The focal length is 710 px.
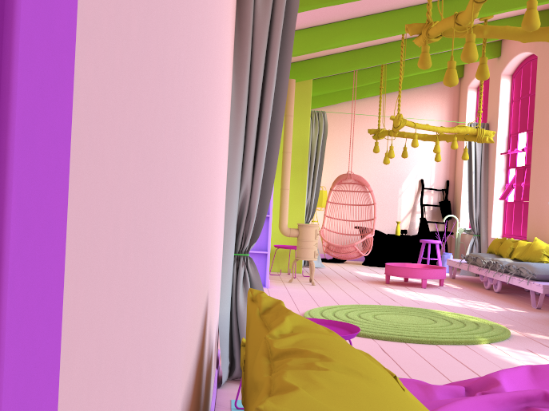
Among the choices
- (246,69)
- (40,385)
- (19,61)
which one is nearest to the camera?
(19,61)

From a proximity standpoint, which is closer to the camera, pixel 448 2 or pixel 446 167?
pixel 448 2

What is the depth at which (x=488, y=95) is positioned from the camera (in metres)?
13.6

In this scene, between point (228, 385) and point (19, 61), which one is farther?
point (228, 385)

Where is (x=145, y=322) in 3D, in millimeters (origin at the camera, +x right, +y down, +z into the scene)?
(-114, 103, 618)

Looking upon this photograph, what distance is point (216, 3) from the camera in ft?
5.64

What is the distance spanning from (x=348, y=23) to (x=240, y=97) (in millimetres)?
4225

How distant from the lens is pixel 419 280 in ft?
36.8

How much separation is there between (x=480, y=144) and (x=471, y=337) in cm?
738

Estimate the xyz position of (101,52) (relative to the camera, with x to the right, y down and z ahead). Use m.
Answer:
(-0.09, -0.08, 0.37)

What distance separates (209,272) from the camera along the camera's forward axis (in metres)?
2.21

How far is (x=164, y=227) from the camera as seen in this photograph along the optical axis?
29.2 inches

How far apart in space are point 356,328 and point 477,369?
1.67 metres

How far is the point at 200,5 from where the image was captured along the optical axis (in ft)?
3.74

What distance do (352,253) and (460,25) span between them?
5.96 metres

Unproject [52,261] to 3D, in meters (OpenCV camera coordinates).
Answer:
(-0.08, 0.02, 0.27)

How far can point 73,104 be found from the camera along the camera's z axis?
0.32m

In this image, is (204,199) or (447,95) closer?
(204,199)

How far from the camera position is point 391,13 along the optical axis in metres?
8.29

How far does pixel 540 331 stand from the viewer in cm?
687

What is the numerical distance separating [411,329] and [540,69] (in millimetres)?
6223

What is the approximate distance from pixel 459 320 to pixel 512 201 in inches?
227

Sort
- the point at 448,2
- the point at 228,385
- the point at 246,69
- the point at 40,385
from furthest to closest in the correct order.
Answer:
the point at 448,2, the point at 246,69, the point at 228,385, the point at 40,385
